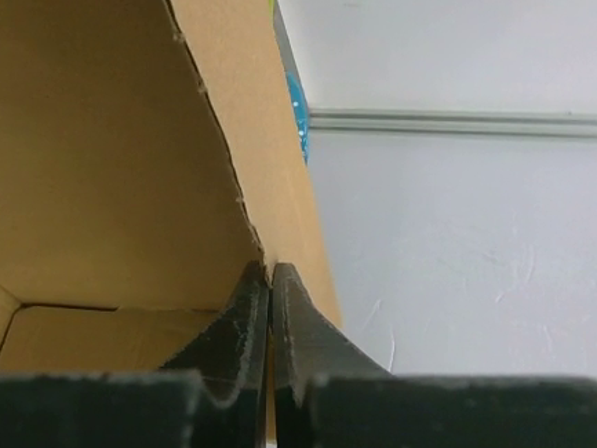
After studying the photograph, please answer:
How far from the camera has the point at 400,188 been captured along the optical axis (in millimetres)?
787

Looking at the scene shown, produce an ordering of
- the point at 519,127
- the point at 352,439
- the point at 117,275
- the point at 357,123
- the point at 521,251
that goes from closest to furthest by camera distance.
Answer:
the point at 352,439, the point at 117,275, the point at 521,251, the point at 519,127, the point at 357,123

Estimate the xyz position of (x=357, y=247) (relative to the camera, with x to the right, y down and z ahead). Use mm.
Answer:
(81, 31, 752)

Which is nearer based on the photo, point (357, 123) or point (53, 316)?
point (53, 316)

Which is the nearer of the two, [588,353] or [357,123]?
[588,353]

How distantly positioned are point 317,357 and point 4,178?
0.511 ft

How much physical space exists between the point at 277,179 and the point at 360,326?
56.8 centimetres

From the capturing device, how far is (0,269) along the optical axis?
0.264 meters

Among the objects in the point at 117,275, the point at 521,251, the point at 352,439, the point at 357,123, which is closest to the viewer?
the point at 352,439

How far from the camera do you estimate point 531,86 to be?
73.4cm

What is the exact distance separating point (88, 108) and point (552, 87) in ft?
2.376

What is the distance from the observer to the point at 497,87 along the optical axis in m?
0.749

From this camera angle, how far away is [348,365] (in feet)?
0.259

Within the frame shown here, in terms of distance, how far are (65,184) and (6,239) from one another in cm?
7.1

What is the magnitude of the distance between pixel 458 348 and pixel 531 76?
37.0 centimetres

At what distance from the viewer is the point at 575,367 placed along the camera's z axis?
62.6 cm

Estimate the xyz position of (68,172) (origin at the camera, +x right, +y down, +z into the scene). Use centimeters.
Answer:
(-7.8, -1.7, 17.8)

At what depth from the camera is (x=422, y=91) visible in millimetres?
787

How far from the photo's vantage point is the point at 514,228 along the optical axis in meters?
0.721

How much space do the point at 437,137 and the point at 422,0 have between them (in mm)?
227

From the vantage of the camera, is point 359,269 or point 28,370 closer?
point 28,370

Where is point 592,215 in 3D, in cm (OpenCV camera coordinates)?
(38.0, -1.1, 70.8)

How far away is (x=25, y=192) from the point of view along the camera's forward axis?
0.637 ft
